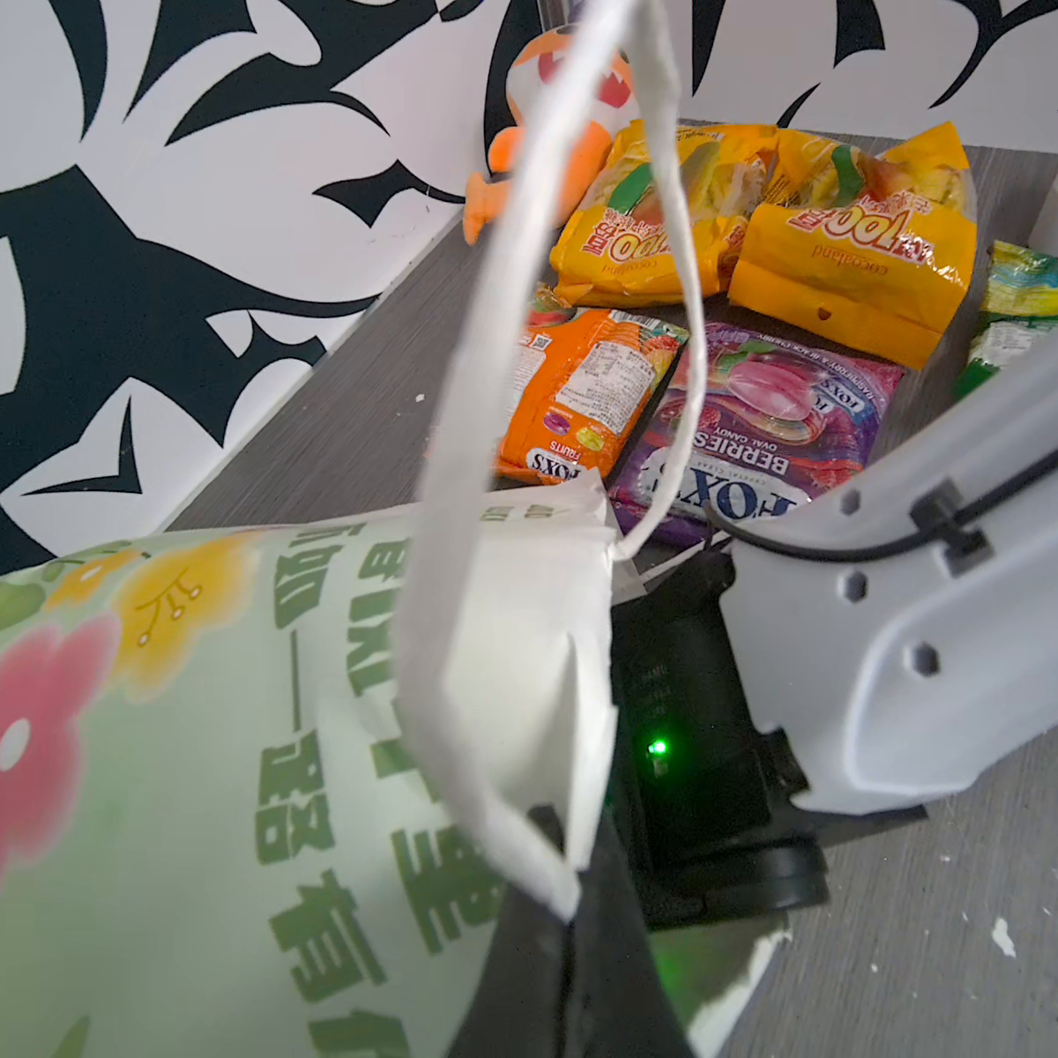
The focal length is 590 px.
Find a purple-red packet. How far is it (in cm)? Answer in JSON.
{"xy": [798, 406], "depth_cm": 34.2}
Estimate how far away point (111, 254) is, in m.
0.382
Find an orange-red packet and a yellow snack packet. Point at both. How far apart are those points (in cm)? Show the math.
Orange-red packet: pixel (598, 358), depth ~ 39.2 cm
Yellow snack packet: pixel (856, 262), depth ~ 35.0 cm
Difference across the image ~ 15.6 cm
Depth difference = 39.2 - 35.0 = 4.2 cm
Total distance = sqrt(difference across the image**2 + depth difference**2) = sqrt(15.6**2 + 4.2**2) = 16.2 cm
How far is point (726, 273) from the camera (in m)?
0.411
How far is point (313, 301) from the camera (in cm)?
50.9
